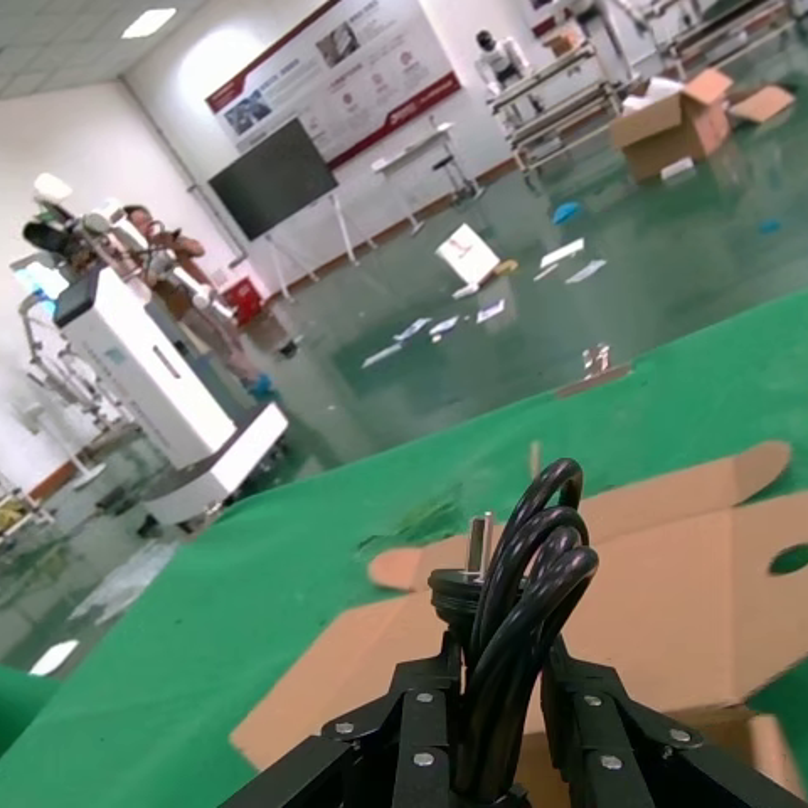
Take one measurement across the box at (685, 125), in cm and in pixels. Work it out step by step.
Physical size ≈ 60.7 cm
Edge pixels: (625, 158), (722, 105)
Size in pixels = √((722 − 625)² + (158 − 105)²) = 111 px
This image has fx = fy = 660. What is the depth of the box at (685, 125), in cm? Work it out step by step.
Distance from the camera = focal length × physical size ÷ size in pixels = 660 × 60.7 ÷ 111 = 360.9 cm
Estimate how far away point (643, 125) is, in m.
3.78
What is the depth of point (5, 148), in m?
6.17
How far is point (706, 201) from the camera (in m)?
3.40
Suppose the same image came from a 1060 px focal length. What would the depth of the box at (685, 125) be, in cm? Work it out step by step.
Distance from the camera = focal length × physical size ÷ size in pixels = 1060 × 60.7 ÷ 111 = 579.7 cm
